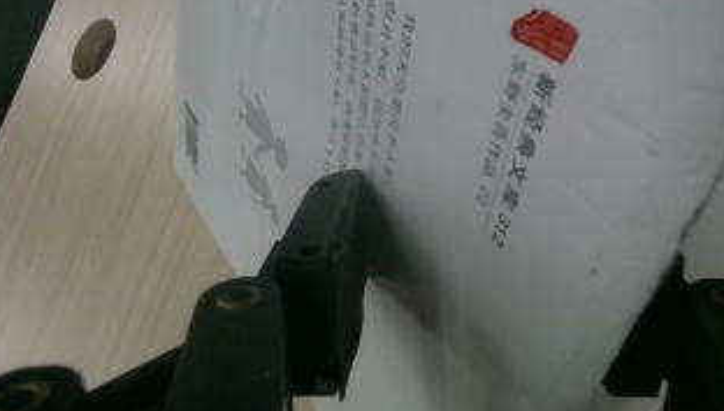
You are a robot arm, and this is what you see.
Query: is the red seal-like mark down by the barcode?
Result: No, it's next to the larger dark text, away from the barcode.
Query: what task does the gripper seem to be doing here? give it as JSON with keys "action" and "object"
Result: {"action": "grasping", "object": "white book"}
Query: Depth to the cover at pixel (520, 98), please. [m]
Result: 0.066 meters
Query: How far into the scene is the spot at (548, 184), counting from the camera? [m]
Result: 0.065 meters
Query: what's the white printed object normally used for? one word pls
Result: Reading
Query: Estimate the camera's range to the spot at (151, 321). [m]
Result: 0.288 meters
